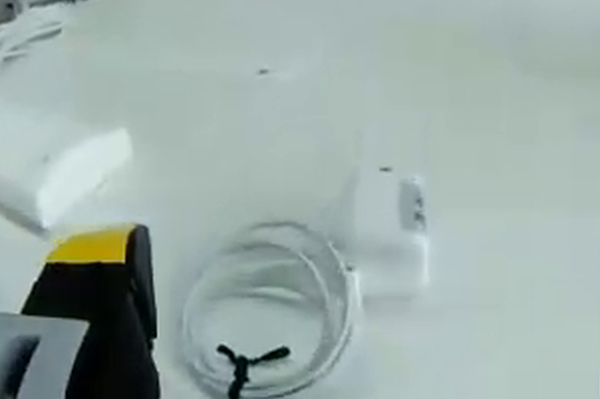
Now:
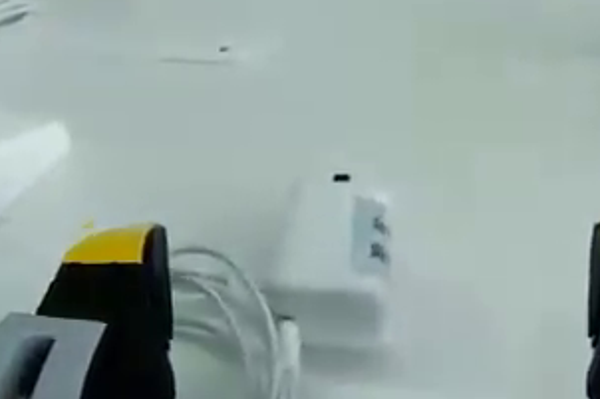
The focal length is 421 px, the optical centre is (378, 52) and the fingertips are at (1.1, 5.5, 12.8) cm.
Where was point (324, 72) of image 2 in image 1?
[358, 89]
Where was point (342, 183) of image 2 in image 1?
[387, 173]
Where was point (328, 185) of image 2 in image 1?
[376, 174]
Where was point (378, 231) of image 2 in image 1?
[419, 204]
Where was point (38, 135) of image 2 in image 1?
[107, 139]
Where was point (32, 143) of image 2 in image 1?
[103, 146]
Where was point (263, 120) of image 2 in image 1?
[307, 127]
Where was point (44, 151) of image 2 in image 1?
[114, 153]
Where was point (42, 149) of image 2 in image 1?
[112, 151]
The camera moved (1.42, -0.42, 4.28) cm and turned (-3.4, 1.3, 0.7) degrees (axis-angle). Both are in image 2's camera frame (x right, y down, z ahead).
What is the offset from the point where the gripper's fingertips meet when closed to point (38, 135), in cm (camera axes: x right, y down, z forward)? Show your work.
In image 1: (107, 139)
Lens distortion: too large to triangulate
Depth by eye ≈ 17.4 cm
Right of the camera ≈ -18.9 cm
Down from the camera ≈ 4.7 cm
From the fingertips = (right, down, depth) - fingertips = (-18.9, 4.7, 17.4) - (1.1, 5.5, 12.8) = (-20.0, -0.8, 4.6) cm
Between the fingers? no
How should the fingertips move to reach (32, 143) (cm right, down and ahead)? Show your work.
In image 1: (103, 146)
Lens distortion: too large to triangulate
Depth by eye ≈ 16.9 cm
Right of the camera ≈ -19.0 cm
Down from the camera ≈ 5.1 cm
From the fingertips = (right, down, depth) - fingertips = (-19.0, 5.1, 16.9) - (1.1, 5.5, 12.8) = (-20.1, -0.4, 4.1) cm
Between the fingers? no
